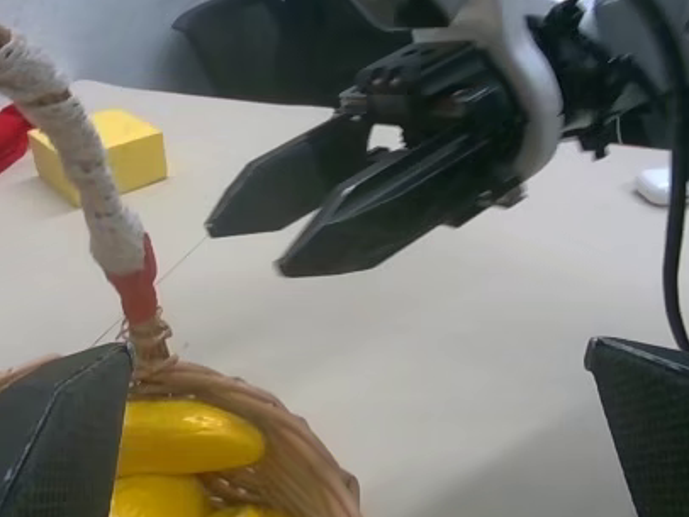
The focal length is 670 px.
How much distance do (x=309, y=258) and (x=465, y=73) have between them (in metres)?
0.080

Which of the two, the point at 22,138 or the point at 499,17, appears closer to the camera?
the point at 499,17

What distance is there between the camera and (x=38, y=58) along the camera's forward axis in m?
0.170

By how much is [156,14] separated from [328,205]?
0.855m

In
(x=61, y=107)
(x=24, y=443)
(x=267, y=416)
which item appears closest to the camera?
(x=24, y=443)

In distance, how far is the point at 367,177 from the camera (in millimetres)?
197

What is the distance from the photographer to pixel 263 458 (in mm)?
277

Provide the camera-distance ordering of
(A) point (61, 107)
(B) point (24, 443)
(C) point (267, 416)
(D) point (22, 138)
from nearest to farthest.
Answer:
(B) point (24, 443) → (A) point (61, 107) → (C) point (267, 416) → (D) point (22, 138)

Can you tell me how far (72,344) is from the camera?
16.30 inches

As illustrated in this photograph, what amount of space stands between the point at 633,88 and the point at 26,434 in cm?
23.8

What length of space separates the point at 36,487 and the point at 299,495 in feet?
0.695

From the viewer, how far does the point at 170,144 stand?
711 mm

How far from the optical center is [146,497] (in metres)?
0.261

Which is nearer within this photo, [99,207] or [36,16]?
[99,207]

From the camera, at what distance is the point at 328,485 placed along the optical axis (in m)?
0.234

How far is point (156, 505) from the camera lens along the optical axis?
0.260 meters

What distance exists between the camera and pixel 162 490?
0.872 feet

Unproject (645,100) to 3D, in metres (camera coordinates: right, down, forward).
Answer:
(0.106, -0.055, 0.251)

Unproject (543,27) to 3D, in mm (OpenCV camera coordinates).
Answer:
(66, -77, 237)

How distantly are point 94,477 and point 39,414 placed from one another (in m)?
0.016

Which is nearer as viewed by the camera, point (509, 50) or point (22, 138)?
point (509, 50)

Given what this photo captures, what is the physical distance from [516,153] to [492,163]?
0.011 meters

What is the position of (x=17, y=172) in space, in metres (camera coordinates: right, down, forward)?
(-0.332, -0.089, 0.664)
